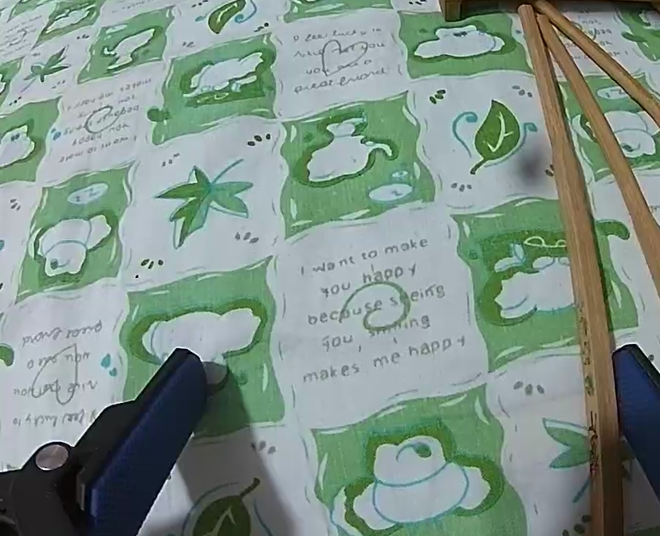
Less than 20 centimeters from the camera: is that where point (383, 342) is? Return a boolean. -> true
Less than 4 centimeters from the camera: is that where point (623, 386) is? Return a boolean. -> false
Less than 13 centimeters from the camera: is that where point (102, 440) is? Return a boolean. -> true
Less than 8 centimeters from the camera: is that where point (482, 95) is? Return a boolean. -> false
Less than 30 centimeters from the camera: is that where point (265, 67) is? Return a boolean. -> true
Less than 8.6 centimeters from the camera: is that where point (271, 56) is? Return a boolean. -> false
